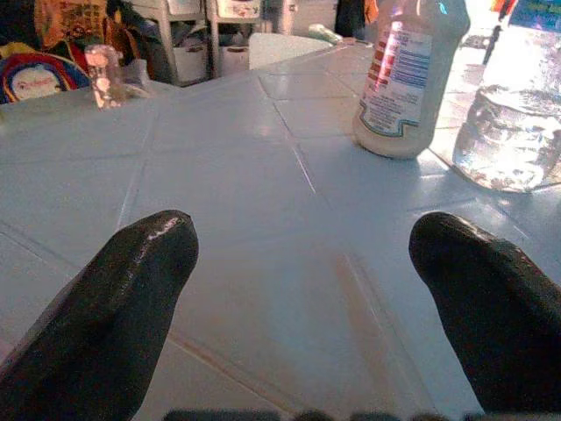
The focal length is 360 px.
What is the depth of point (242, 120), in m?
0.31
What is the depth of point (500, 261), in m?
0.07
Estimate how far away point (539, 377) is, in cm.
6.3
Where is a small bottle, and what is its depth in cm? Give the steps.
Location: (422, 32)
Opposite edges: (372, 66), (445, 83)
Size in the image = sqrt((445 - 372)^2 + (83 - 66)^2) = 75 px
Real size ≈ 4.9 cm
Depth = focal length * real size / size in the image = 360 * 4.9 / 75 = 23.5 cm
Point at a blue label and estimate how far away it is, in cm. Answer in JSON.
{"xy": [532, 19], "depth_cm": 19.3}
